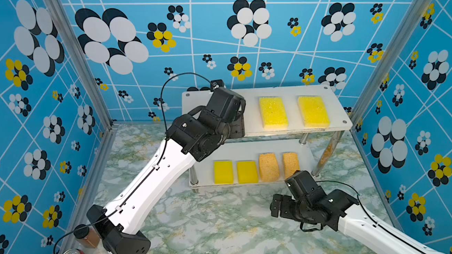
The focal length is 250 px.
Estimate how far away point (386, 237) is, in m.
0.48
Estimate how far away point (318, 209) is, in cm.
57.9
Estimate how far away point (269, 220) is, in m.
0.92
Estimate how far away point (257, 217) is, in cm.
92.9
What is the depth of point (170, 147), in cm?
47.0
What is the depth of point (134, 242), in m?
0.46
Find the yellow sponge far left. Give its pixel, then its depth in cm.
(222, 170), 97.2 cm
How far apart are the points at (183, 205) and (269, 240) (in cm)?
33.3
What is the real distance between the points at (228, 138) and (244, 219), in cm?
40.8
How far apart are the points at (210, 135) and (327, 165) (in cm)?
77.1
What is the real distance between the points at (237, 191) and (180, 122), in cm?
57.8
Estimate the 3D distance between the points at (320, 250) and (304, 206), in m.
0.31
